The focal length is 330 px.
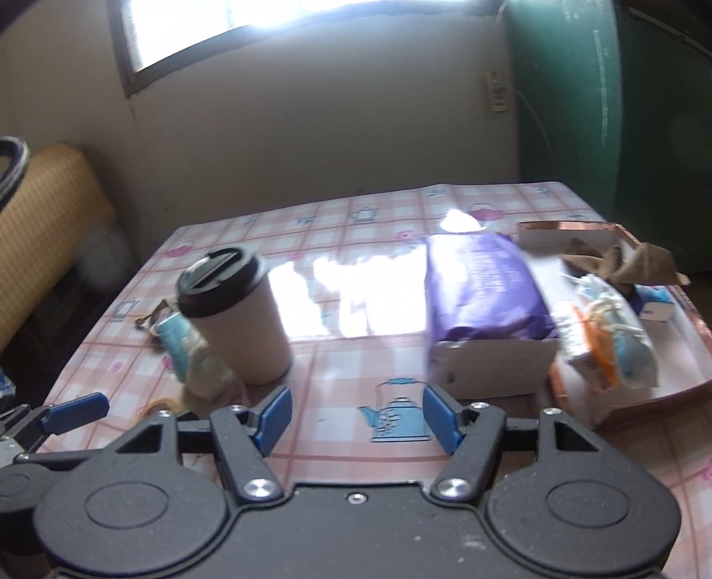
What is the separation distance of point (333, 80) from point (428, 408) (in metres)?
1.138

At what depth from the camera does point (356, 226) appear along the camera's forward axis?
0.527m

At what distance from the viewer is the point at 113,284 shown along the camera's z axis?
1.229 metres

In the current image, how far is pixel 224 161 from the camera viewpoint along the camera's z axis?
1064 millimetres

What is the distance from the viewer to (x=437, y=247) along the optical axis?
300 millimetres

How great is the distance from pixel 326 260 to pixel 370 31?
92.3 cm

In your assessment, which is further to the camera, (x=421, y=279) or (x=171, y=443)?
(x=421, y=279)

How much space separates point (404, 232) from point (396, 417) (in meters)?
0.310

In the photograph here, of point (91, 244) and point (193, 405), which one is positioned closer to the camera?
point (193, 405)

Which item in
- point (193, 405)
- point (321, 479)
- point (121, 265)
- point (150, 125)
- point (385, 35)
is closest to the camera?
point (321, 479)

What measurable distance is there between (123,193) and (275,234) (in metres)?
1.062

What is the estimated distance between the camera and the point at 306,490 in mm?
56

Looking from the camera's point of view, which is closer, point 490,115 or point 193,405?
point 193,405

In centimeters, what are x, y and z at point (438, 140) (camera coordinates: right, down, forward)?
(28.8, -61.8, 104.8)

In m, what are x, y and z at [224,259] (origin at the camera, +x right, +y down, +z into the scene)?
(-0.115, -0.046, 0.268)

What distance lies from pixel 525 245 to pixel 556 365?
0.683 ft

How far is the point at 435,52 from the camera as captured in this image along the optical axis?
2.760 ft

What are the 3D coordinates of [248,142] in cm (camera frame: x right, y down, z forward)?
(-39.0, -60.8, 102.9)

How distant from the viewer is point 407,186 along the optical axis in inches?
45.95

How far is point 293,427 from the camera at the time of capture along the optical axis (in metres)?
0.267

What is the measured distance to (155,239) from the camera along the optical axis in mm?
1229

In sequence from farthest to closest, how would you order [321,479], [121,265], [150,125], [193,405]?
[121,265] → [150,125] → [193,405] → [321,479]

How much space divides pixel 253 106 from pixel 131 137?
0.529 meters
